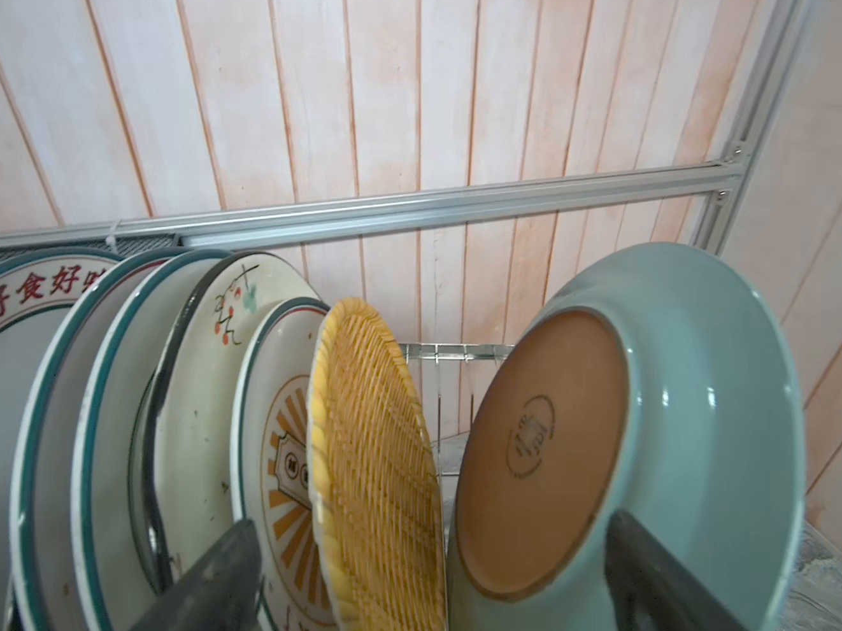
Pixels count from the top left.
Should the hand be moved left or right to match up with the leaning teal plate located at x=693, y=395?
right
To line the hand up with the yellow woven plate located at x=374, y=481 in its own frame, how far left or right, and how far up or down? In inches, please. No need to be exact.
1 inch left; 4 inches down
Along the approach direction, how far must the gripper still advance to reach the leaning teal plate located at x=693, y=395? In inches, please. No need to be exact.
2 inches
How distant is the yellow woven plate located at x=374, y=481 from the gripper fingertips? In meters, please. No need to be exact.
0.15 meters
